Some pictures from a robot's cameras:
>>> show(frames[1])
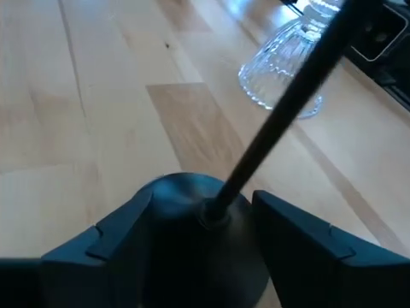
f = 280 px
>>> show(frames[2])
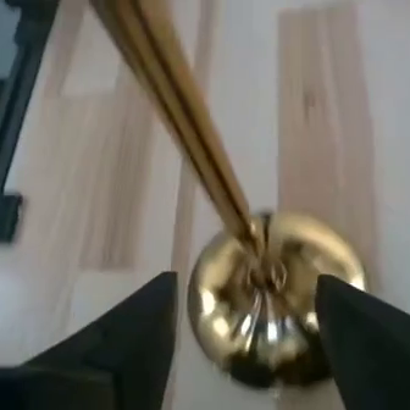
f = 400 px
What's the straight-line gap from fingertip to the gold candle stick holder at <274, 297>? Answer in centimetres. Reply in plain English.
From the end effector fingertips to the gold candle stick holder at <274, 297> it is 1.9 cm.
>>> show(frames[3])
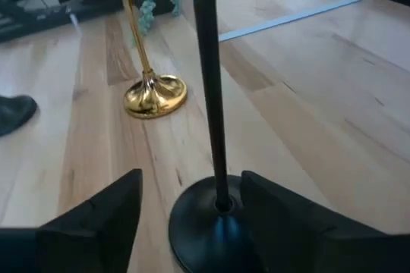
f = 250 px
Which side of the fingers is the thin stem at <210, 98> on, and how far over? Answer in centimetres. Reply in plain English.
Relative to the jaws, the side-to-side position of the thin stem at <210, 98> is 0.2 cm right.
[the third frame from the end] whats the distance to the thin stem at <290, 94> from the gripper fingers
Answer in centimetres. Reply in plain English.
Distance from the fingertips to the thin stem at <290, 94>: 6.4 cm.
